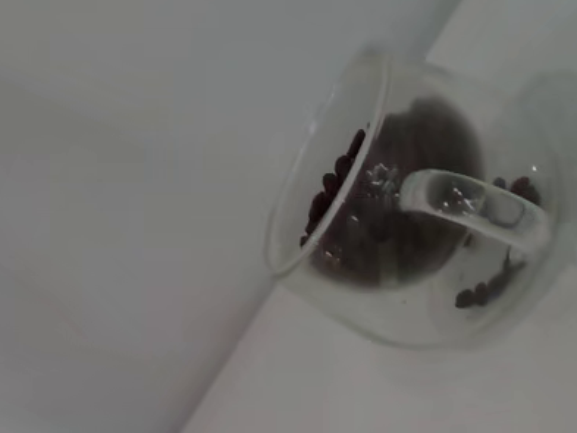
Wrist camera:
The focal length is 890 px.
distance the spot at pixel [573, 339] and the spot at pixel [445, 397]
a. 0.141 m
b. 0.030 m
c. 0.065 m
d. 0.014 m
c.

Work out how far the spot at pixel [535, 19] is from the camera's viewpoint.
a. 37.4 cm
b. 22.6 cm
a.

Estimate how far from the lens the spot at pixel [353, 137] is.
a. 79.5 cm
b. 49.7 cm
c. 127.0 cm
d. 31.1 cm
d.

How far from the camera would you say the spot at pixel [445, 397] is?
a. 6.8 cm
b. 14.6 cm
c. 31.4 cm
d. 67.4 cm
c.

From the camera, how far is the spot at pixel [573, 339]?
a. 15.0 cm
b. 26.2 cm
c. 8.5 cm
b.

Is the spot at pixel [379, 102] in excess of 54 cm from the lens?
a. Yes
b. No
b.

